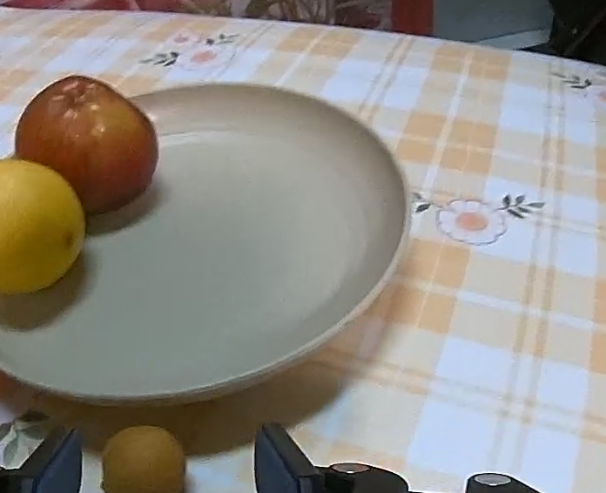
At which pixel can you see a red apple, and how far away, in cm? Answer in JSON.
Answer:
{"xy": [87, 145], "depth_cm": 26.0}

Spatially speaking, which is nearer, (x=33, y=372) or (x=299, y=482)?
(x=299, y=482)

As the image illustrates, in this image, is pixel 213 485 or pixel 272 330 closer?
pixel 213 485

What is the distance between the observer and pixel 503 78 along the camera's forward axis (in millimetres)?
383

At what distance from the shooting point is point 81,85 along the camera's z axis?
0.271 meters

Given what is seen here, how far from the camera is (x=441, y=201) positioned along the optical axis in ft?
0.968

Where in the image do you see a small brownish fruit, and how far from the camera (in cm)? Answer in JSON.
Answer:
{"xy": [144, 471], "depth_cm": 17.1}

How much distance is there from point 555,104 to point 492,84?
1.63 inches

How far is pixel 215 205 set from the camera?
11.47 inches

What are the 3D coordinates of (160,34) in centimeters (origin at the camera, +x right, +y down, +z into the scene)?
(-10.2, -16.0, 46.2)

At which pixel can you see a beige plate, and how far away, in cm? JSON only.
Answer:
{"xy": [268, 236], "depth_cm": 27.5}

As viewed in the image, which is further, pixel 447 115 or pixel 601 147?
pixel 447 115

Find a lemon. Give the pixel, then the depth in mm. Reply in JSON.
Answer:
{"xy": [11, 227], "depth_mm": 226}

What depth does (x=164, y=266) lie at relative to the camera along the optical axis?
0.265m

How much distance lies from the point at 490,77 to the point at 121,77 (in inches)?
9.36

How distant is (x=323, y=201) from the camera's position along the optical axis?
0.287 m

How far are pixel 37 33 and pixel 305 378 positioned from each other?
0.415 meters

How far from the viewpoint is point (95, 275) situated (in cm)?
26.3

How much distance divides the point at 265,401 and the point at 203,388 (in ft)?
0.117

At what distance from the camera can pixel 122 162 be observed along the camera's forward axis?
0.884 ft

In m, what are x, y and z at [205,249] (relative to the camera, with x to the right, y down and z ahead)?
(-0.041, 0.001, 0.271)
